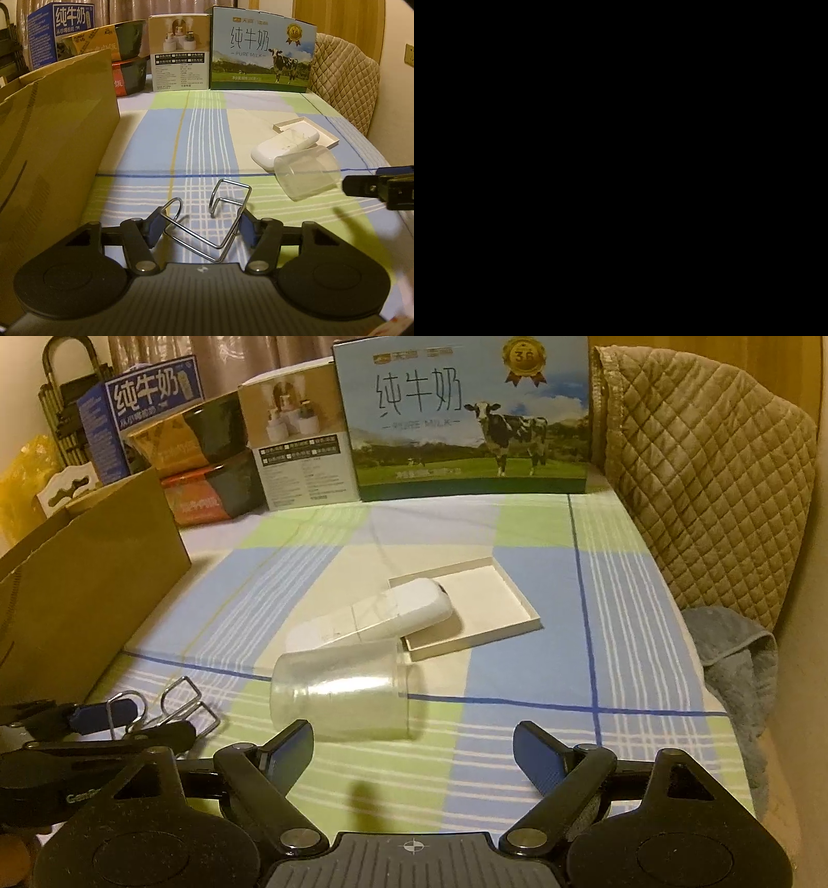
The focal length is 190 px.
Hey, which is nearer the camera, the worktop near column 207, row 134 or the surface at column 260, row 19? Format: JSON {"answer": "worktop near column 207, row 134"}
Tell me how far into the scene the surface at column 68, row 99 sits, measured from the camera. Answer in cm. Format: JSON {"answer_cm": 13.9}
Checking: how far is the matte brown cardboard box near column 56, row 144 from my camera right now? Answer in cm. Format: JSON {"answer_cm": 12.5}
I wonder if the surface at column 146, row 144 is further away from the camera than the surface at column 261, row 7. Format: JSON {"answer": false}
What's the distance between the surface at column 236, row 93 and the worktop near column 207, row 134? Answer in cm. Format: JSON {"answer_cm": 18.9}
Not the pixel distance, the real one: how far is the matte brown cardboard box near column 56, row 144 from the surface at column 146, row 144? Answer in cm. Format: JSON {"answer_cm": 14.0}
For this image, determine the depth of the surface at column 357, row 185. Answer in cm. Format: JSON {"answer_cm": 12.0}
